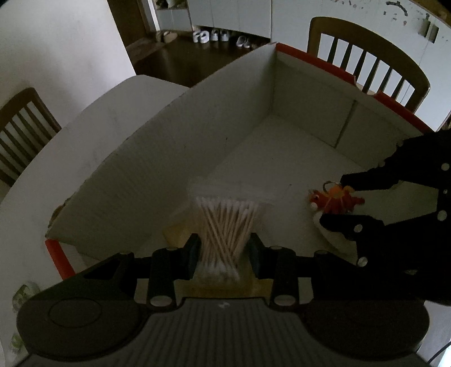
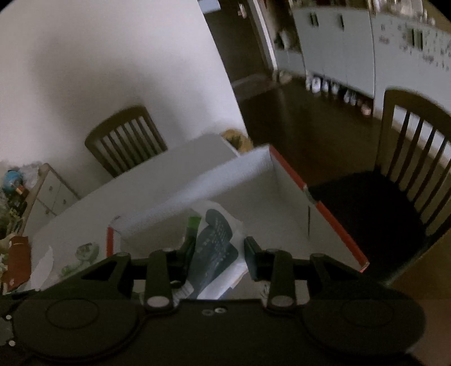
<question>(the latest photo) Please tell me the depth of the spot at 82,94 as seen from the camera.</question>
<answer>885mm</answer>
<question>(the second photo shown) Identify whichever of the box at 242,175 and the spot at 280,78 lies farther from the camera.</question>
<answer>The spot at 280,78</answer>
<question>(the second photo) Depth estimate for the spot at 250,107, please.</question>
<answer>2172mm</answer>
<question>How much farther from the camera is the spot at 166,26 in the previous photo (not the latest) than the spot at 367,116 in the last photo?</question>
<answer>547mm</answer>
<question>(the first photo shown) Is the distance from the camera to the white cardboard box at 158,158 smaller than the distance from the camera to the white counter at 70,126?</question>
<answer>Yes</answer>
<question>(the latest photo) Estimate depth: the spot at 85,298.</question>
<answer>47mm</answer>
